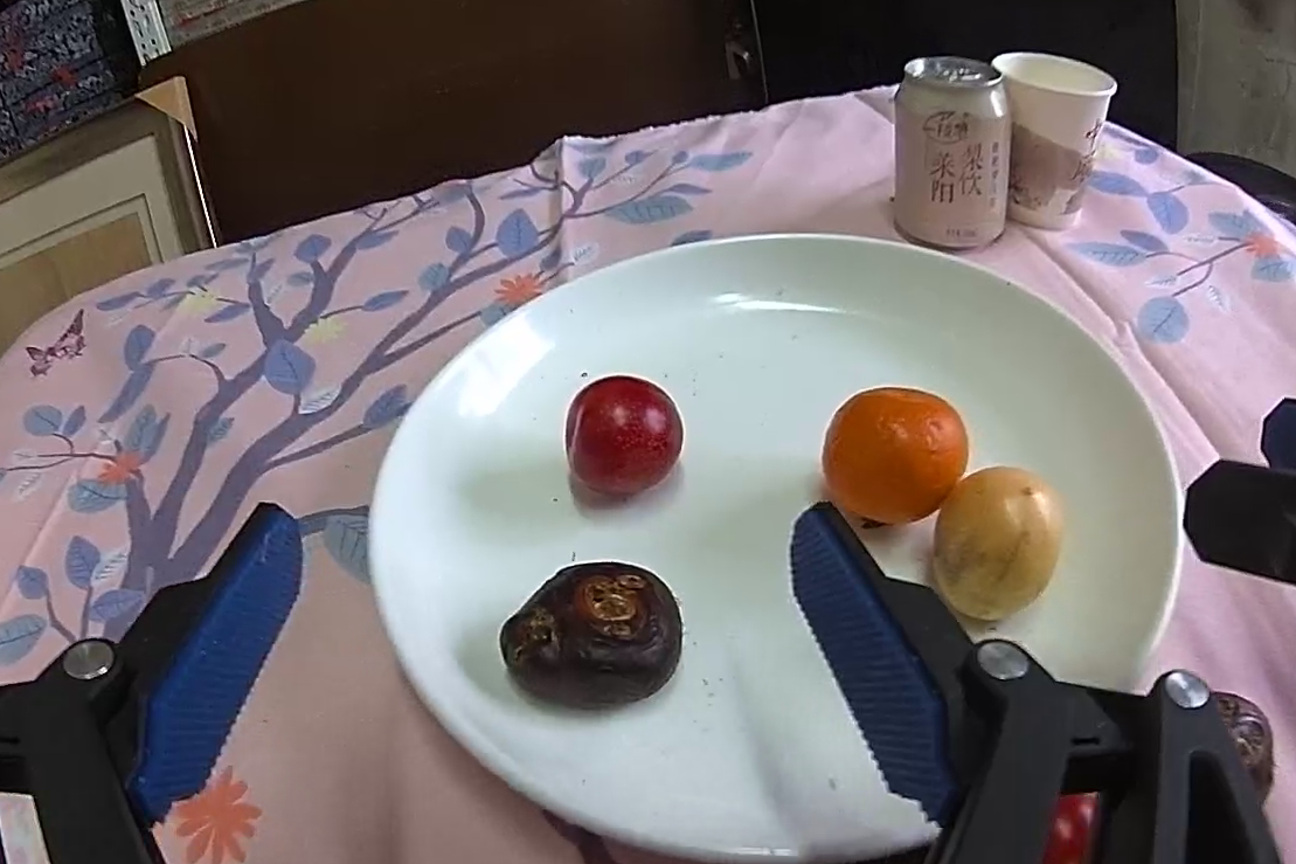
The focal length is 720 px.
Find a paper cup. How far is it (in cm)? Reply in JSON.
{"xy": [1053, 138], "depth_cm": 29.7}
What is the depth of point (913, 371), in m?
0.26
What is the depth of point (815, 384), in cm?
26.7
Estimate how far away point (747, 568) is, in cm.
20.4
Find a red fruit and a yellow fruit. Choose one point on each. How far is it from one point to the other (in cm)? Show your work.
Red fruit: at (623, 436), depth ≈ 22.2 cm
Yellow fruit: at (997, 541), depth ≈ 15.1 cm
Difference in the image plane ≈ 9.3 cm
Depth difference = 22.2 - 15.1 = 7.1 cm
Straight-line distance = √(difference in the image plane² + depth difference²) = √(9.3² + 7.1²) = 11.7 cm
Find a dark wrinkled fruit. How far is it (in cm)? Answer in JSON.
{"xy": [594, 635], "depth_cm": 16.8}
